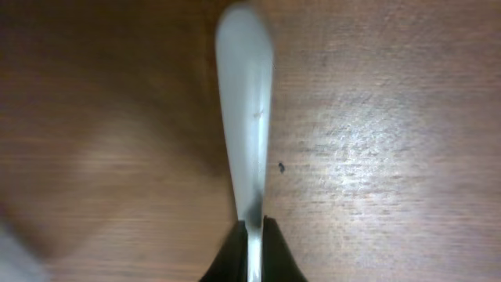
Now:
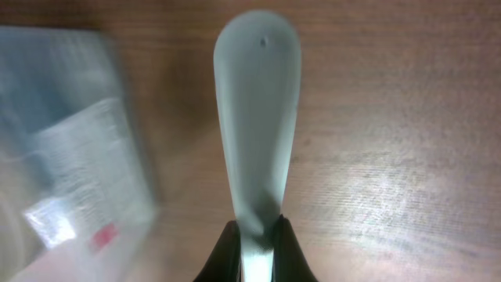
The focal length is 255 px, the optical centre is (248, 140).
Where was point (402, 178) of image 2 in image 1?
[447, 213]
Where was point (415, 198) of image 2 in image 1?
[460, 238]
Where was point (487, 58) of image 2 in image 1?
out of view
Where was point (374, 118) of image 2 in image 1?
[415, 122]
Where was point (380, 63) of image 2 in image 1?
out of view
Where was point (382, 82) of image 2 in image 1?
[447, 46]
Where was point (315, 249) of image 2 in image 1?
out of view
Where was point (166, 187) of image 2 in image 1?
[55, 239]
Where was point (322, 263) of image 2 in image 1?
out of view
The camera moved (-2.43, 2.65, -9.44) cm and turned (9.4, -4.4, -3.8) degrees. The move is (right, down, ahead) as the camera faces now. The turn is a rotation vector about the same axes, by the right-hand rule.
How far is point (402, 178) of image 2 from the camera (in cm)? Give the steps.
Match in image 1: (447, 213)
Lens distortion: small
Corrected for the turn = (447, 213) rotated by (-9.4, 4.4, 3.8) degrees = (489, 284)
Disparity in y = 284 − 178 = 106 px
Pixels from centre = 284 − 140 = 144 px
Depth = (focal length × move down − pixels from centre × move ahead) / disparity = (255 × 2.65 − 144 × (-9.44)) / 106 = (675.75 − (-1359.36)) / 106 = 2035.11 / 106 = 19.2 cm
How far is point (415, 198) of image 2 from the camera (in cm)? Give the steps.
Match in image 1: (460, 238)
Lens distortion: small
Corrected for the turn = (460, 238) rotated by (-9.4, 4.4, 3.8) degrees = (508, 317)
Disparity in y = 317 − 198 = 119 px
Pixels from centre = 317 − 140 = 177 px
Depth = (focal length × move down − pixels from centre × move ahead) / disparity = (255 × 2.65 − 177 × (-9.44)) / 119 = (675.75 − (-1670.88)) / 119 = 2346.63 / 119 = 19.7 cm
